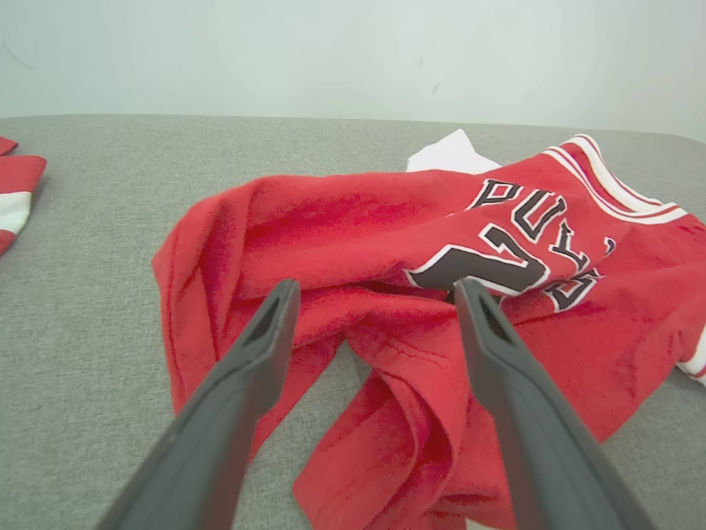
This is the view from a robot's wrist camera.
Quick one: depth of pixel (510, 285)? 7.2 inches
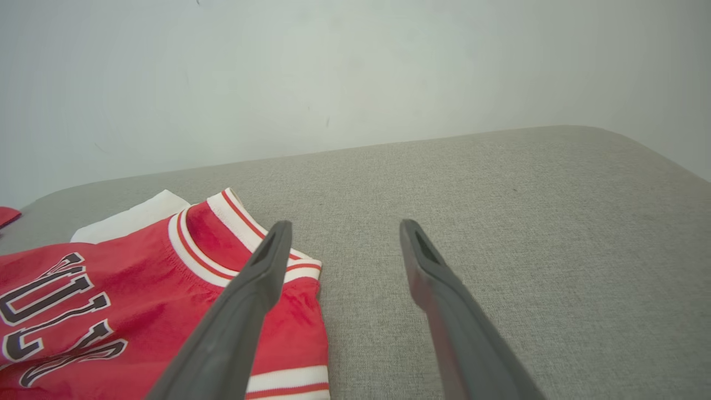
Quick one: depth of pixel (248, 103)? 20.7 inches
